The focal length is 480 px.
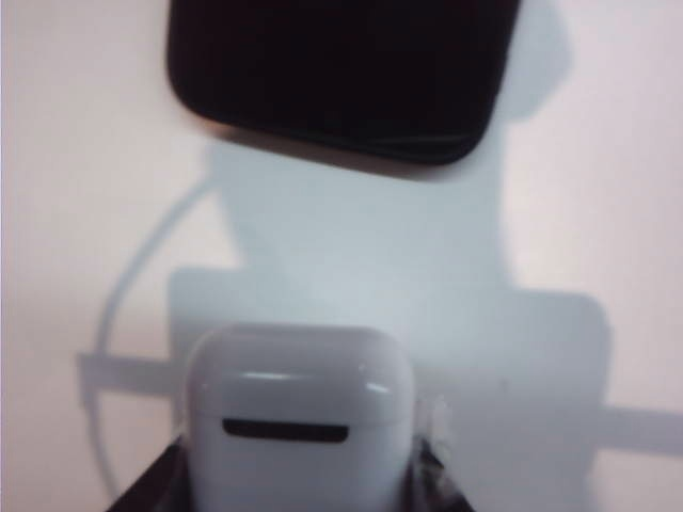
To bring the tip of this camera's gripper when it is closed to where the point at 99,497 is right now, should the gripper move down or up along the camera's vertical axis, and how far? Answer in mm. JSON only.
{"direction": "down", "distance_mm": 40}

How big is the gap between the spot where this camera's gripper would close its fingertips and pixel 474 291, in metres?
0.056

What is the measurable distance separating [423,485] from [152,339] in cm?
9.3

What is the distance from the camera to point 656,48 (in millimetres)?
107

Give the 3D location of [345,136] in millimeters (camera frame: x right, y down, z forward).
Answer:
(-1, -28, 115)

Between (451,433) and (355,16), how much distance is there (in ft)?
0.347

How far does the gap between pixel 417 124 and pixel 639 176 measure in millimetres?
52

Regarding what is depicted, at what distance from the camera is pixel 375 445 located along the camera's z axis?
8.2 cm

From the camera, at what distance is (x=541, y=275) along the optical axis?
11.9 centimetres

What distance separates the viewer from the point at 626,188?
112 mm

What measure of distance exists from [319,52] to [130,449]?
0.128m

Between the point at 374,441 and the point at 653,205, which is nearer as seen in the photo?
the point at 374,441

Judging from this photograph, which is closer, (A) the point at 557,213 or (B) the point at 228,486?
(B) the point at 228,486

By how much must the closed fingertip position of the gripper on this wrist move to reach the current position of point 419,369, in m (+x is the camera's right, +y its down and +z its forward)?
(0.028, -0.007, 0.033)

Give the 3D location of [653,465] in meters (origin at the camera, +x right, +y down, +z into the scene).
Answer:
(0.076, 0.053, 0.121)

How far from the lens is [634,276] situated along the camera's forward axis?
11.5 centimetres

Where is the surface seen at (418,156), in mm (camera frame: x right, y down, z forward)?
(17, -23, 114)

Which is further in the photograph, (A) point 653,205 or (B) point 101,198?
(B) point 101,198

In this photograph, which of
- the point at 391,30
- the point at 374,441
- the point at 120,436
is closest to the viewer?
the point at 374,441

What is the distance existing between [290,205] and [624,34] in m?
0.087

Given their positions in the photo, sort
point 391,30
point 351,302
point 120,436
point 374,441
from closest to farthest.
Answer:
point 374,441 < point 391,30 < point 351,302 < point 120,436

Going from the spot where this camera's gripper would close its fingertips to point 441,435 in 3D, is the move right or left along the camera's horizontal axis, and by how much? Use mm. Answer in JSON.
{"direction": "right", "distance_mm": 34}

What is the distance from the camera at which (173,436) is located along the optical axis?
14.6 centimetres

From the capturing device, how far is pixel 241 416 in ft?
0.266

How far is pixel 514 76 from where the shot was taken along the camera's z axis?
11.3 centimetres

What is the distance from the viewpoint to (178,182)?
13.3cm
